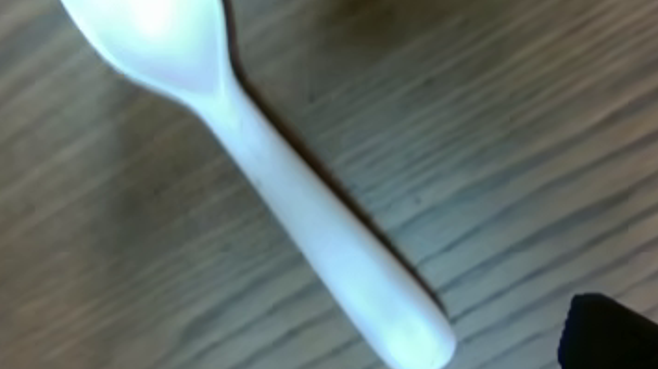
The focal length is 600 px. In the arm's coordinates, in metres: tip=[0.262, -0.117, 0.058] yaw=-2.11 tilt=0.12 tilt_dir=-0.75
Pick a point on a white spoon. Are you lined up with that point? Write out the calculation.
White spoon: pixel (238, 130)
Where the gripper would land: (262, 171)
Error right in the image ~ -0.006 m
Error up in the image ~ 0.012 m
Image right, in the arm's axes = (cos(yaw), sin(yaw)) = (cos(-2.11), sin(-2.11)) = (-0.513, -0.858)
Image up, in the arm's axes = (-sin(yaw), cos(yaw)) = (0.858, -0.513)
Move = error right * image right + error up * image up = -0.006 * (-0.513, -0.858) + 0.012 * (0.858, -0.513) = (0.013, -0.001) m
New position = tip + move = (0.262, -0.117) + (0.013, -0.001) = (0.275, -0.118) m
Distance to move = sqrt(0.013**2 + (-0.001)**2) = 0.013 m
Lined up (within 0.02 m)? 0.013 < 0.02, so yes
